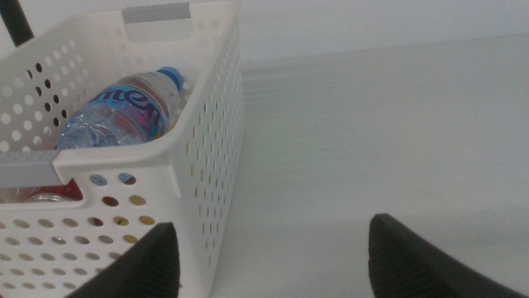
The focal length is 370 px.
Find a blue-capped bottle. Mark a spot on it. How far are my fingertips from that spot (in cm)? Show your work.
Where the fingertips would meet: pixel (280, 240), depth ≈ 11.9 cm
Blue-capped bottle: pixel (127, 117), depth ≈ 30.3 cm
Forward = object depth − fingertip depth = 30.3 − 11.9 = 18.4 cm
Right of the fingertips ≈ -11.7 cm
Down from the fingertips ≈ -5.6 cm
Straight-line distance = √(forward² + right² + down²) = √(18.4² + (-11.7)² + (-5.6)²) = 22.5 cm
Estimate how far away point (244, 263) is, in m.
0.290
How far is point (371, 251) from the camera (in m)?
0.114
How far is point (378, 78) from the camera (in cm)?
52.8
